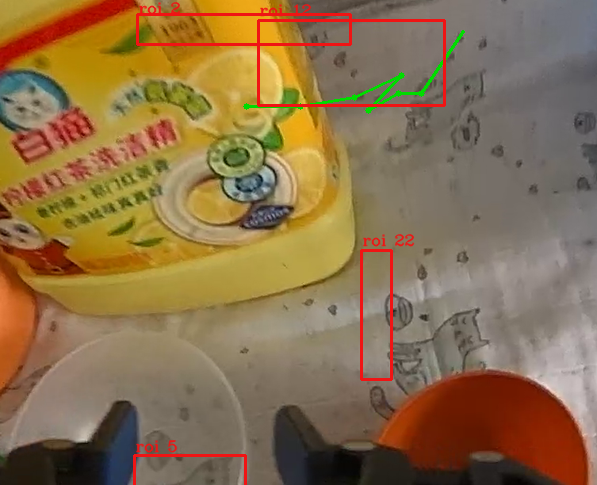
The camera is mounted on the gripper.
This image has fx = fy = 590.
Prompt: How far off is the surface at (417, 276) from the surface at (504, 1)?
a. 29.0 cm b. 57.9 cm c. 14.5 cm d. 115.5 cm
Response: c.

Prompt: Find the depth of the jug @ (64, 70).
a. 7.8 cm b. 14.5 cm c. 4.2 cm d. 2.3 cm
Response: b.

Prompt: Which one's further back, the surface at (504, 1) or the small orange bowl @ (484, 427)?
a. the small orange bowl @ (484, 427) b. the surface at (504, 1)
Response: b.

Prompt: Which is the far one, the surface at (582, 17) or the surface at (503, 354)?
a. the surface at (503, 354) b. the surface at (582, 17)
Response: b.

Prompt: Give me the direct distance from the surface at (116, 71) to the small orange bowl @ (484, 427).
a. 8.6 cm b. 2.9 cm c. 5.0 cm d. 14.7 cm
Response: d.

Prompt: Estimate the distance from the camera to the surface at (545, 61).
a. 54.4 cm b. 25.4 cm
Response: b.

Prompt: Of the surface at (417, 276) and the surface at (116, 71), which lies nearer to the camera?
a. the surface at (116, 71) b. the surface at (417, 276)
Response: a.

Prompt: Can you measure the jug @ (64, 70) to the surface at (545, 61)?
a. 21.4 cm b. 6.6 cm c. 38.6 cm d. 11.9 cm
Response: a.

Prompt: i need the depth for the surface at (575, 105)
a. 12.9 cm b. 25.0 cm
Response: b.

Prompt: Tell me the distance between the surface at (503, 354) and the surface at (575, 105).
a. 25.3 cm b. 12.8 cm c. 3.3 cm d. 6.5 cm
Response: b.

